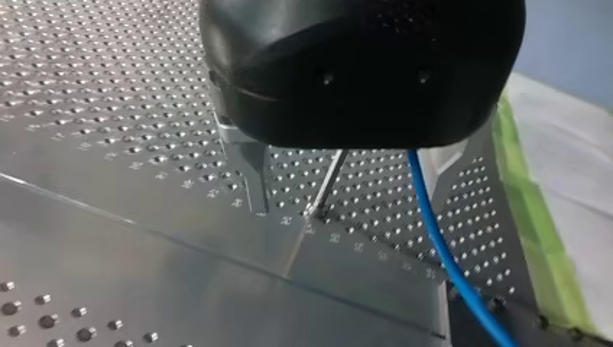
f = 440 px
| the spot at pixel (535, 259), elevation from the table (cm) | 0.0 |
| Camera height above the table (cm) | 22.9 |
